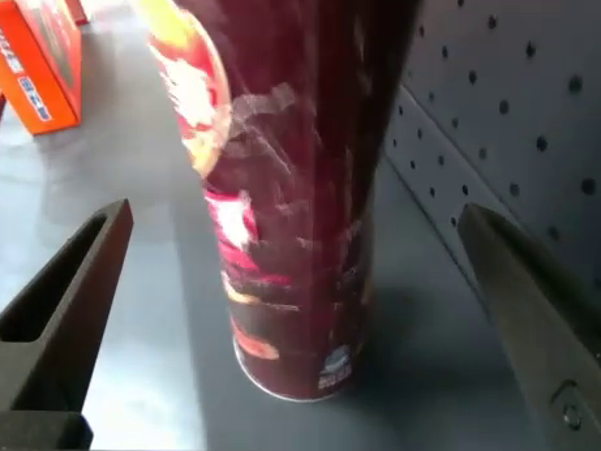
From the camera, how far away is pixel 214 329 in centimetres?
22.4

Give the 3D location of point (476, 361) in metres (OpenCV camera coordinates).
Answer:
(0.084, 0.065, 0.210)

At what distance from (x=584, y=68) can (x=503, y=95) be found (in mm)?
37

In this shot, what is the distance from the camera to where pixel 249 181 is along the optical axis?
89 mm

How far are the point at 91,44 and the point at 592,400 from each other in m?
0.48

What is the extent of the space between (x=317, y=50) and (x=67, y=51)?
373mm

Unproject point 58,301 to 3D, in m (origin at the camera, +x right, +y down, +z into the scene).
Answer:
(-0.050, 0.016, 0.085)

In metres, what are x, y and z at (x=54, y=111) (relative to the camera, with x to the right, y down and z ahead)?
(-0.190, -0.088, 0.315)

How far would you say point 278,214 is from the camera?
96 mm

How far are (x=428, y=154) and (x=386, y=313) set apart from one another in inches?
3.62

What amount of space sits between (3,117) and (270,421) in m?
0.33

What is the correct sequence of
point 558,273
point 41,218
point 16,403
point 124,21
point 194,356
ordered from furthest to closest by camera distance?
1. point 124,21
2. point 41,218
3. point 194,356
4. point 558,273
5. point 16,403

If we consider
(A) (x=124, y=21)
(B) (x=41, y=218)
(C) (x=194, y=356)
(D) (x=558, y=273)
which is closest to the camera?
(D) (x=558, y=273)

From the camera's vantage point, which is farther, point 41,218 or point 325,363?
point 41,218

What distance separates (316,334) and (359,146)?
0.243 feet

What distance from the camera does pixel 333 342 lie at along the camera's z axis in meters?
0.15

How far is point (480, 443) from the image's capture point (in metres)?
0.19

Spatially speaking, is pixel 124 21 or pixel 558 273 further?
pixel 124 21

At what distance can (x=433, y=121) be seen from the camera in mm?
234

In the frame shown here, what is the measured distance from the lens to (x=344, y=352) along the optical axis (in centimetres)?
16.1

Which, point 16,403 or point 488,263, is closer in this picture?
point 16,403

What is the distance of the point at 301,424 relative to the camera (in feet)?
0.64

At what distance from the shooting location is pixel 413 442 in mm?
190
